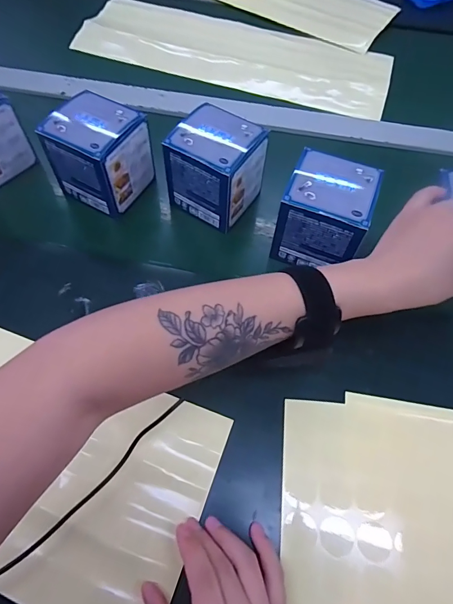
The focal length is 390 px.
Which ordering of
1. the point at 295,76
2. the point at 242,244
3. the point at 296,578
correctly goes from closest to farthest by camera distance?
the point at 296,578 → the point at 242,244 → the point at 295,76

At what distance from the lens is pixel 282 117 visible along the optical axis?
52.9 cm

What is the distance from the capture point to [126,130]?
1.271 ft

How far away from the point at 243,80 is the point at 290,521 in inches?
21.92

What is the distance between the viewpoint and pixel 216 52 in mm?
589

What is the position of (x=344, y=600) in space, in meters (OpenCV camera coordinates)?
(0.082, 0.206, 0.289)

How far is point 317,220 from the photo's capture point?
35.5cm

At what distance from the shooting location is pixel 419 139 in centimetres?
52.9

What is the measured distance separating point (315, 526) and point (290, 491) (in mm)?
29

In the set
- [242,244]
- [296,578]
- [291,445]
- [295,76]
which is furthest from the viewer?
[295,76]

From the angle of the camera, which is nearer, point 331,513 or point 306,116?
point 331,513

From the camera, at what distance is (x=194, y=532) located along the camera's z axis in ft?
0.942

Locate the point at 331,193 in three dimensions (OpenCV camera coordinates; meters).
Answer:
(0.096, -0.100, 0.349)

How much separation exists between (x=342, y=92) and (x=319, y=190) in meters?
0.306

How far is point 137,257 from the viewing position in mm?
528

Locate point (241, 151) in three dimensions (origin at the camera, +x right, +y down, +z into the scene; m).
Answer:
(0.014, -0.146, 0.366)

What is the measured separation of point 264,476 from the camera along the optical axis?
0.327m

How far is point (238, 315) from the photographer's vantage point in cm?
24.2

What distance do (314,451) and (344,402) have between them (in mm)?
51

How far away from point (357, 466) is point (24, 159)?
19.54 inches

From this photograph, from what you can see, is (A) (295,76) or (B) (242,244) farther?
(A) (295,76)

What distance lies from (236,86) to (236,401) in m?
0.458

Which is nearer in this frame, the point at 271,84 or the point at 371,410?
the point at 371,410
